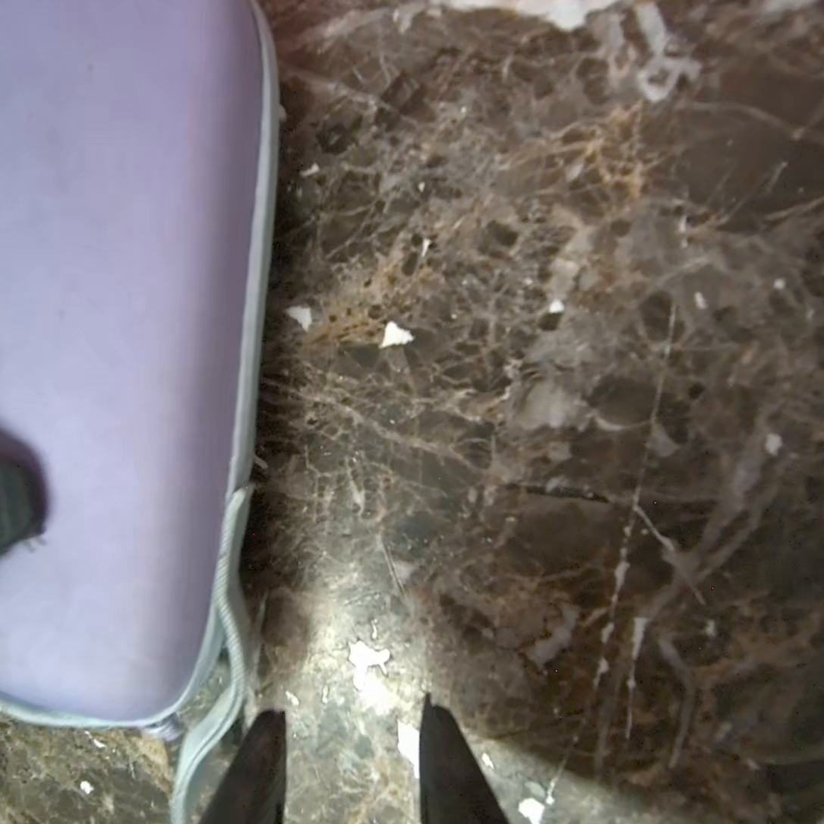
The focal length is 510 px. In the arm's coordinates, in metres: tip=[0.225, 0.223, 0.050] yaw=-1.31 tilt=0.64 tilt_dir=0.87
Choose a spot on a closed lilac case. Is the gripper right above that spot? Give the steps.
Closed lilac case: pixel (96, 291)
Spot straight below the gripper: (407, 662)
Offset right in the picture ≈ -0.059 m
Offset up in the picture ≈ 0.084 m
Picture right, in the arm's axes = (cos(yaw), sin(yaw)) = (cos(-1.31), sin(-1.31)) = (0.258, -0.966)
Picture up, in the arm's axes = (-sin(yaw), cos(yaw)) = (0.966, 0.258)
Move = offset right × picture right + offset up × picture up = -0.059 × (0.258, -0.966) + 0.084 × (0.966, 0.258) = (0.066, 0.079) m
Target = tip + move = (0.225, 0.223) + (0.066, 0.079) = (0.291, 0.302) m
Length of the move = √(0.066² + 0.079²) = 0.103 m
Lined up (within 0.02 m)? 0.103 ≥ 0.02, so no
